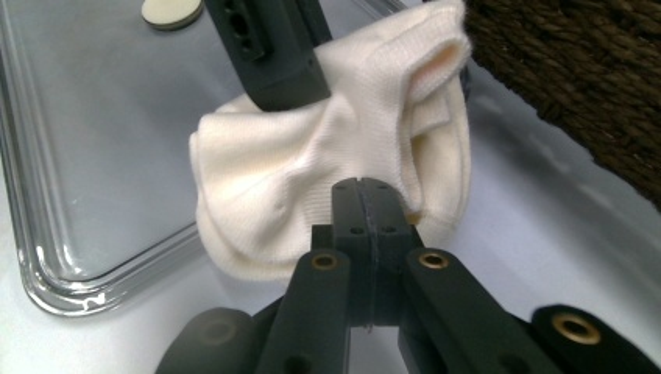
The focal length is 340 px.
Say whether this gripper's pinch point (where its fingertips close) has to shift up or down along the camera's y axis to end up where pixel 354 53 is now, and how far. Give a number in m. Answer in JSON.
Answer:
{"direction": "up", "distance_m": 0.041}

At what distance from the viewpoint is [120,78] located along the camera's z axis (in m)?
0.178

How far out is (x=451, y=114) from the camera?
91 millimetres

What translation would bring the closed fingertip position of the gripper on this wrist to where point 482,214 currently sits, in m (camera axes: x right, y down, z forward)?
(0.047, 0.004, 0.012)

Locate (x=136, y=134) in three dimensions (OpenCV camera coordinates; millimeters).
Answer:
(-91, -24, 158)

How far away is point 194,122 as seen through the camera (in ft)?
0.519

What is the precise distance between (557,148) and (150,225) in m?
0.165

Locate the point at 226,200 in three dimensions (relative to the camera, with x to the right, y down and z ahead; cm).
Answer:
(-2.7, 0.4, 8.9)

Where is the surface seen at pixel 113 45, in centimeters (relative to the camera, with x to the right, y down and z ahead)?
(-12.3, -8.0, 19.1)

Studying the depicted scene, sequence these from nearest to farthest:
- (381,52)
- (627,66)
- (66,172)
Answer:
(381,52), (627,66), (66,172)

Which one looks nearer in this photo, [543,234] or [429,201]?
[429,201]

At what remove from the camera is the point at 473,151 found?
5.39 inches

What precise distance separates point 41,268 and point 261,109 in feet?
0.373

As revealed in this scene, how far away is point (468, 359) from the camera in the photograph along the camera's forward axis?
43 millimetres

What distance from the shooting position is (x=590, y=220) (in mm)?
119

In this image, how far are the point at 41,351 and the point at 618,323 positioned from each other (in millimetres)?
191

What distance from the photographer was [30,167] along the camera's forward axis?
156 millimetres

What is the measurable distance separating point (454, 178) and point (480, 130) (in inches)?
2.48

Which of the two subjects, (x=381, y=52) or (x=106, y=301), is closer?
(x=381, y=52)

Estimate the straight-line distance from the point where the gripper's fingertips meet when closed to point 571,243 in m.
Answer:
0.076

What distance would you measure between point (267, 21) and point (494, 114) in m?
0.104

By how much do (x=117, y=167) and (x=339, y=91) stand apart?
0.115 m

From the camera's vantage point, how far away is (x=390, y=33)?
3.39 inches

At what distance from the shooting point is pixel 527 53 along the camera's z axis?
0.132 m

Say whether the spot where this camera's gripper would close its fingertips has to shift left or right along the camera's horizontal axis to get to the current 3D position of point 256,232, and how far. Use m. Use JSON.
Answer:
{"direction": "left", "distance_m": 0.027}

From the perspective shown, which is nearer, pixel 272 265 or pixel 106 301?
pixel 272 265

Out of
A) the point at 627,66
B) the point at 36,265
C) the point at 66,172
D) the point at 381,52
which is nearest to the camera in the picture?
the point at 381,52
